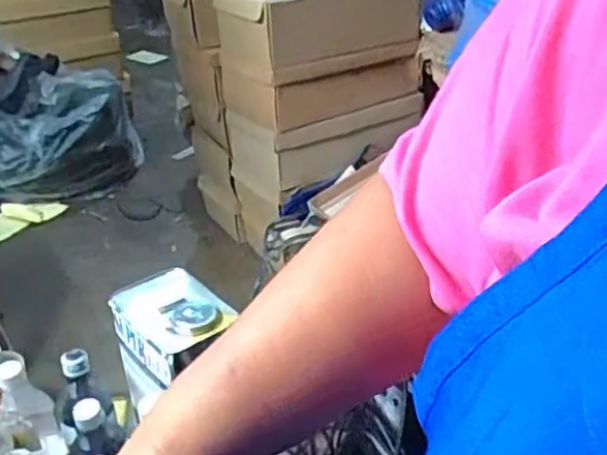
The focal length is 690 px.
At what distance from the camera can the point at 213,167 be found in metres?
1.368

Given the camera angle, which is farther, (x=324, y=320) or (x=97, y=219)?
(x=97, y=219)

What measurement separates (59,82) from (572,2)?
1.503 meters

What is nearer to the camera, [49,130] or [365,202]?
[365,202]

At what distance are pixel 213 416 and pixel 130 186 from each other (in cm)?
137.4

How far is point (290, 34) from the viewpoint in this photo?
106.3cm

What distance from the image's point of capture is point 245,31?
1046mm

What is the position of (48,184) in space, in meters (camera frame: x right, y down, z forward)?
(-0.547, -0.092, 1.519)

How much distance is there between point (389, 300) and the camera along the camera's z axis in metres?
0.340

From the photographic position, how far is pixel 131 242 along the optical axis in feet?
4.701

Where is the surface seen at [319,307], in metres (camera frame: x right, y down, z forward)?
(0.008, 0.039, 0.333)

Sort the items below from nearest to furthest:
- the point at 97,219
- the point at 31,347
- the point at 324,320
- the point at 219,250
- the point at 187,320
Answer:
1. the point at 324,320
2. the point at 187,320
3. the point at 31,347
4. the point at 219,250
5. the point at 97,219

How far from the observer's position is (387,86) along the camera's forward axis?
3.991 feet

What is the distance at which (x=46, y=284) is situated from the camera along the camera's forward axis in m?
1.296

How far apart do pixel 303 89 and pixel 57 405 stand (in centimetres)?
59.4

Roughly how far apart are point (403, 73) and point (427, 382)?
3.392ft

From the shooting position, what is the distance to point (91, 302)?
1276mm

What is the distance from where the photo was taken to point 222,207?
140.4 centimetres

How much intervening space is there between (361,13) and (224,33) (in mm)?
232

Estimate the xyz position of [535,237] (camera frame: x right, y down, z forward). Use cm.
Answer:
(6.8, 0.3, 19.9)

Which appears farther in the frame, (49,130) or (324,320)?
(49,130)

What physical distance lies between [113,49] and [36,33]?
0.196 meters

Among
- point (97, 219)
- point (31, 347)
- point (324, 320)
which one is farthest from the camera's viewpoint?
point (97, 219)
